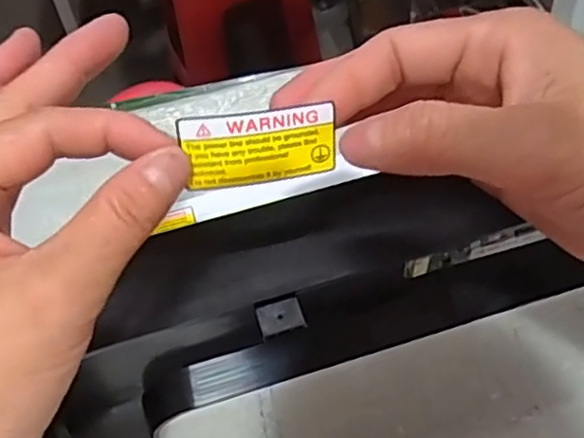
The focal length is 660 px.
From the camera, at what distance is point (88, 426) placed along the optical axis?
0.40 m

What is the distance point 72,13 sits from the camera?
6.461 feet

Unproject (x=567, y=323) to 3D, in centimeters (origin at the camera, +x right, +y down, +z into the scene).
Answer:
(17.2, 6.5, 40.7)

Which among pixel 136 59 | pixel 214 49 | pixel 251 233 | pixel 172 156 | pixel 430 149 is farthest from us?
pixel 136 59

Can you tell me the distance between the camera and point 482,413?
1.231ft

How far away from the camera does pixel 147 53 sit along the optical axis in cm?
202.0

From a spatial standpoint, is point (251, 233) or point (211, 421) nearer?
point (251, 233)

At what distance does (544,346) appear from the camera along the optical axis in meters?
0.40

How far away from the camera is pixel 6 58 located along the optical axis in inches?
9.30

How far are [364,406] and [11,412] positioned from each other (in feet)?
0.82

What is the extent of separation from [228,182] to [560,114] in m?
0.10

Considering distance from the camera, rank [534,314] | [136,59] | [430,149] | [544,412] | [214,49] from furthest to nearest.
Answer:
1. [136,59]
2. [214,49]
3. [534,314]
4. [544,412]
5. [430,149]

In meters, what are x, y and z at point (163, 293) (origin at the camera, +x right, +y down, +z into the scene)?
(-0.045, 0.026, 0.233)

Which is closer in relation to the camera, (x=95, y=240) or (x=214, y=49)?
(x=95, y=240)

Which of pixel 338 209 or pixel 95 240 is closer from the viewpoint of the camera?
pixel 95 240

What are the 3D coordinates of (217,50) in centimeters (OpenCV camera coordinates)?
(-16.5, -37.4, 147.7)

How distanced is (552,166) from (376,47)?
0.229 feet

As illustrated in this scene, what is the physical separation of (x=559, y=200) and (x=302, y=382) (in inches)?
10.21

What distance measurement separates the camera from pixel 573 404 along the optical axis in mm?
373

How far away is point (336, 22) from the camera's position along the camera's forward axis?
2.06 m

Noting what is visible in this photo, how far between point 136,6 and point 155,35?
0.28 meters

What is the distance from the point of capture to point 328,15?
2077mm

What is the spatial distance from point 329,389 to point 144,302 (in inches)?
7.69
